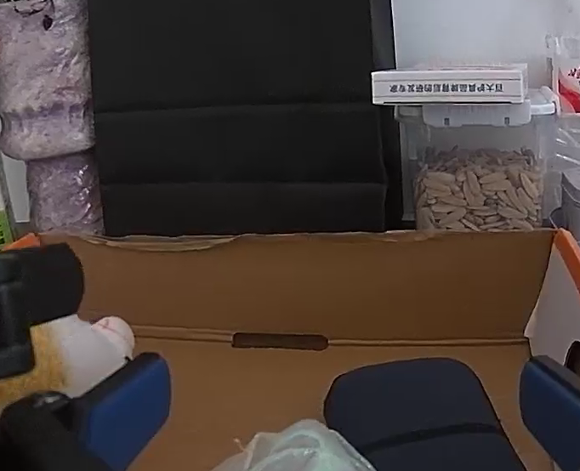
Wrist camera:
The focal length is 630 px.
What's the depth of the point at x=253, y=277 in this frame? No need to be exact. It's roughly 37 cm from the lens.
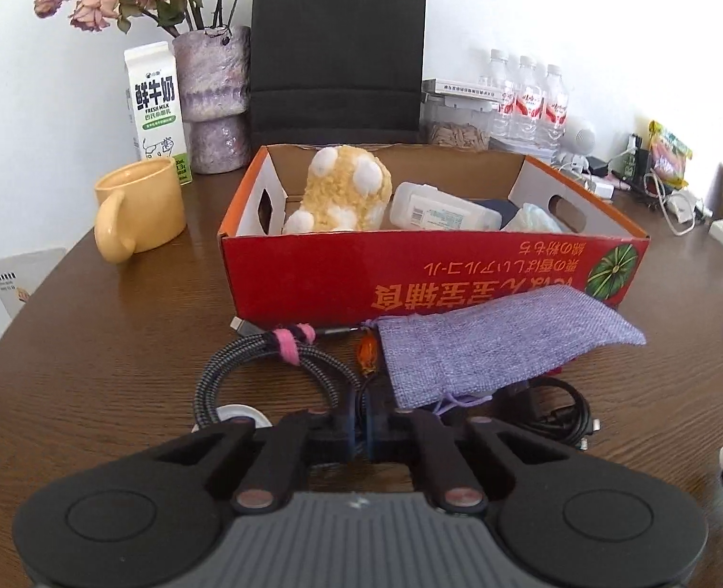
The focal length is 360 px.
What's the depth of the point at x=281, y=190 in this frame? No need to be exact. It's roughly 39 cm from the lens.
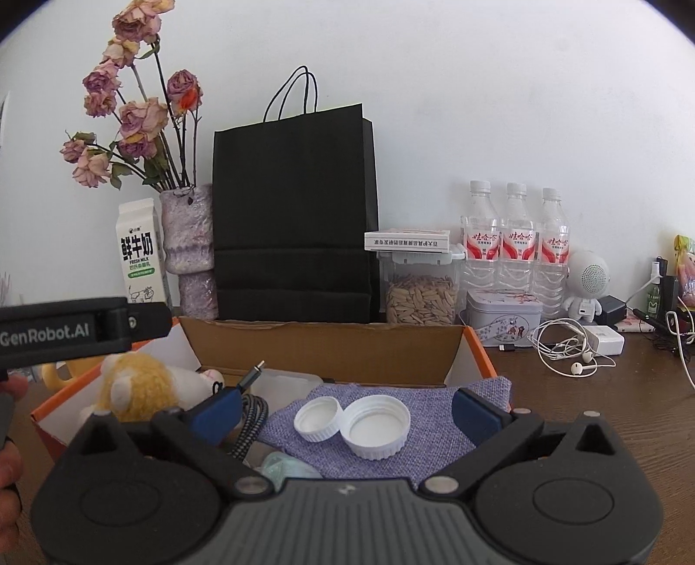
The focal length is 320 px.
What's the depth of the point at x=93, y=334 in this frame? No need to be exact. It's roughly 10 cm from the lens.
